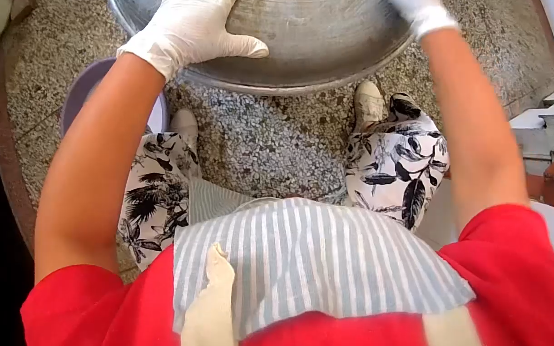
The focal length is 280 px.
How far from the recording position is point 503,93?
3.123 ft

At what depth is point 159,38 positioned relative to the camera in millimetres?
206

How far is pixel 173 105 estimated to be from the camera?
0.793 m

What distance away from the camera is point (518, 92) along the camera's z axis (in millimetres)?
957

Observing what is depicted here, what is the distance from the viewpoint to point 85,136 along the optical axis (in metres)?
0.184

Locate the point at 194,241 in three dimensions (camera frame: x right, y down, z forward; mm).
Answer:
(-69, 57, 223)

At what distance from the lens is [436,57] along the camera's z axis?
25.0 centimetres

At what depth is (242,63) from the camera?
31.4 centimetres

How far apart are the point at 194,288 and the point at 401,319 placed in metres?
0.136

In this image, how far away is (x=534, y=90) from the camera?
38.78 inches

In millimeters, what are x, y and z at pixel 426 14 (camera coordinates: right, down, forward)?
(157, -170, 233)

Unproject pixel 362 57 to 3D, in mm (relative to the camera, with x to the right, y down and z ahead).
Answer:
(107, -147, 322)

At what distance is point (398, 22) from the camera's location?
0.994 feet
